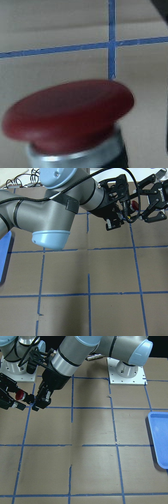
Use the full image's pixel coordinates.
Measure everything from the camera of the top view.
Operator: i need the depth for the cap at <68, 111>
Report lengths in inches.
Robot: I'd estimate 4.5in.
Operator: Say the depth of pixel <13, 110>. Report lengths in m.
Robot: It's 0.121m away.
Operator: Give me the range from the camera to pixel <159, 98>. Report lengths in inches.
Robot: I'd estimate 21.2in.
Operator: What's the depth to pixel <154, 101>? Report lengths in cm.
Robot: Close to 53.5cm.
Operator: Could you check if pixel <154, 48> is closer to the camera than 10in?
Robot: No
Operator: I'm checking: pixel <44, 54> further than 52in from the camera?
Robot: No
